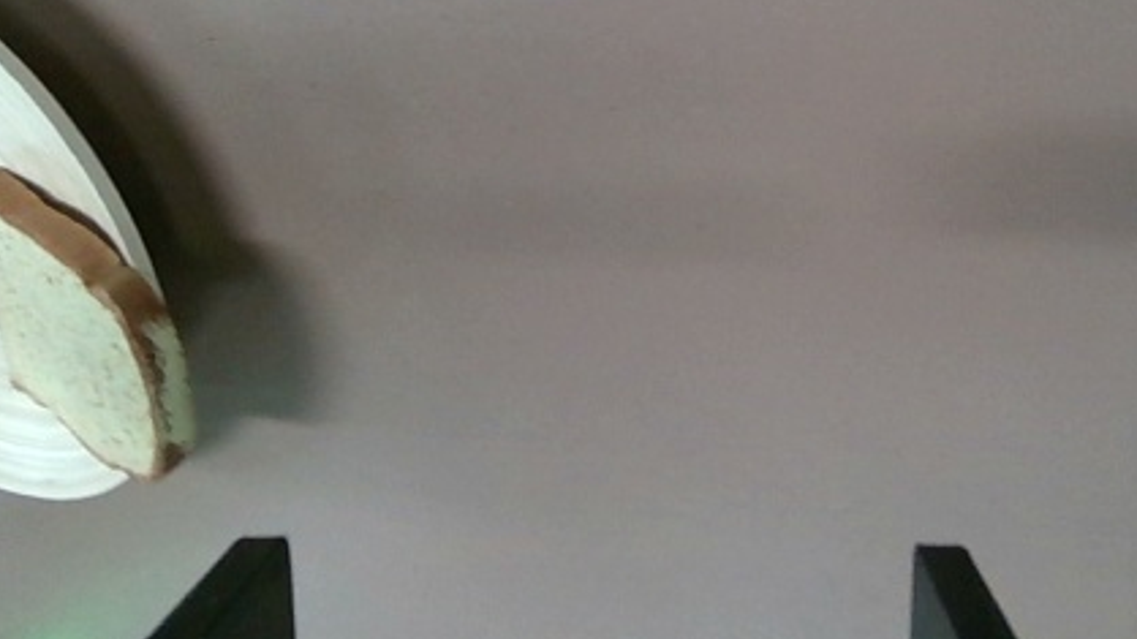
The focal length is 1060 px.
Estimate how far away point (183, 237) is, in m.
0.471
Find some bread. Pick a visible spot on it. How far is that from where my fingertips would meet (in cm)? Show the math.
Where the fingertips would meet: at (612, 567), depth ≈ 16.4 cm
Bread: at (91, 341), depth ≈ 42.7 cm
Ahead = object depth − fingertip depth = 42.7 − 16.4 = 26.3 cm
Right of the fingertips ≈ -23.1 cm
Down from the fingertips ≈ 0.5 cm
Straight-line distance = √(ahead² + right² + down²) = √(26.3² + (-23.1)² + 0.5²) = 35.0 cm
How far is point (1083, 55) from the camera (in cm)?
30.0
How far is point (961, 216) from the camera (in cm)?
33.5
